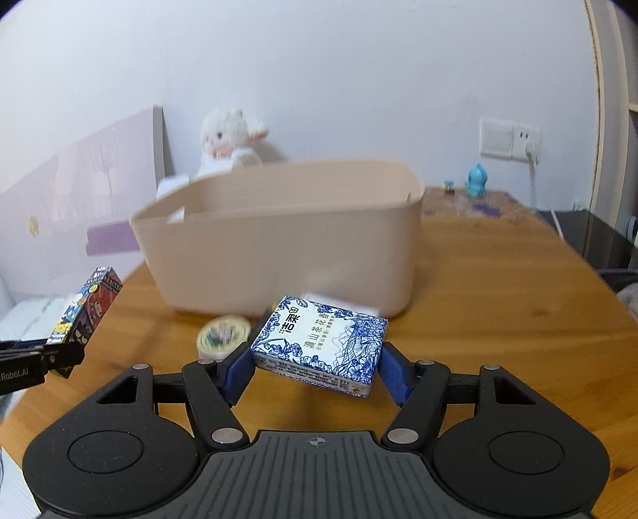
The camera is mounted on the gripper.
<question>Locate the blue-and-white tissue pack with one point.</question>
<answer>(321, 345)</answer>
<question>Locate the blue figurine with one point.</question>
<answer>(477, 181)</answer>
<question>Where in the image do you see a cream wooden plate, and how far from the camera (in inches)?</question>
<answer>not in this picture</answer>
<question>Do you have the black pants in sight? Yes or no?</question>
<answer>no</answer>
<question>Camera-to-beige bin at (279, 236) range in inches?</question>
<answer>8.7</answer>
